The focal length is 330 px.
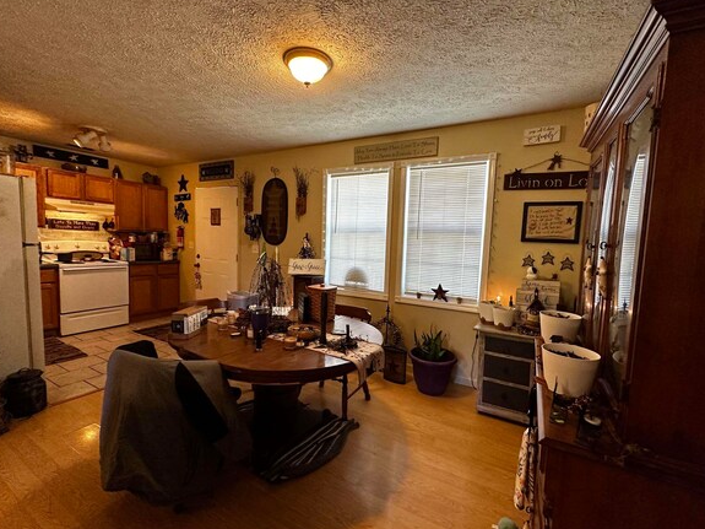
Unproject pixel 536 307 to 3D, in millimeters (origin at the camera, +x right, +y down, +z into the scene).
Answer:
(1444, 337, 2556)

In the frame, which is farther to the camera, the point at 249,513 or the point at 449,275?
the point at 449,275

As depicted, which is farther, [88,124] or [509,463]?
[88,124]

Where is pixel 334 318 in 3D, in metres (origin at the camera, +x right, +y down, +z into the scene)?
(-0.14, 0.42, 2.52)

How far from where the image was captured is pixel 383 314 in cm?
357

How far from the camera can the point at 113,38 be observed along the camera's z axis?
1834mm

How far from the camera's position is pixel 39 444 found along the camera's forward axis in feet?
6.88

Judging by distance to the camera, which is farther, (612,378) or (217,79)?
(217,79)

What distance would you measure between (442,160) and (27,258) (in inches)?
141

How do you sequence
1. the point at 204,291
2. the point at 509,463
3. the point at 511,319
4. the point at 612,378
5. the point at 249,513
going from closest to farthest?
the point at 612,378 < the point at 249,513 < the point at 509,463 < the point at 511,319 < the point at 204,291

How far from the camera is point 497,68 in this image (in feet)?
6.64

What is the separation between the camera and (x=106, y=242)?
499 centimetres

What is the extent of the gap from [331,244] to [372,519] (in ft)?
9.14

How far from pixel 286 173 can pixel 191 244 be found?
2.27m

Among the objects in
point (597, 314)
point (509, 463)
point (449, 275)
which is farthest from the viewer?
point (449, 275)

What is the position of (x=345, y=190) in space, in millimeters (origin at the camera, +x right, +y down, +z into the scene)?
(-82, -845, 3763)

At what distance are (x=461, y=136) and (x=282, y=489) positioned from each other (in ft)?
10.0

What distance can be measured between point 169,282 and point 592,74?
576 centimetres

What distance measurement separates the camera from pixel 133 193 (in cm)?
503

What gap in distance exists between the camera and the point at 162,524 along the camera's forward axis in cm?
154

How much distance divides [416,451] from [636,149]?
201 cm

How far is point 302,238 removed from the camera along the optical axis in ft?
13.4

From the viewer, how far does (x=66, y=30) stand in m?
1.77
